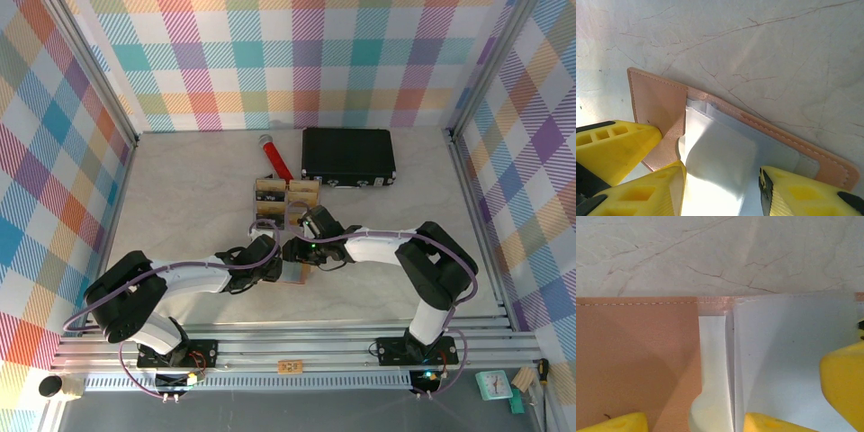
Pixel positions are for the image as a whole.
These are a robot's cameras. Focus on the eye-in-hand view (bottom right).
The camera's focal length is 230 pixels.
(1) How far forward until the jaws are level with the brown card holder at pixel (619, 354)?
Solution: 1.2 cm
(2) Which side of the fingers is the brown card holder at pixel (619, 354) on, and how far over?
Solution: left by 3.0 cm
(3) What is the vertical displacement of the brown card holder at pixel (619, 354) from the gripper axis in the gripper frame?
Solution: up by 2.6 cm
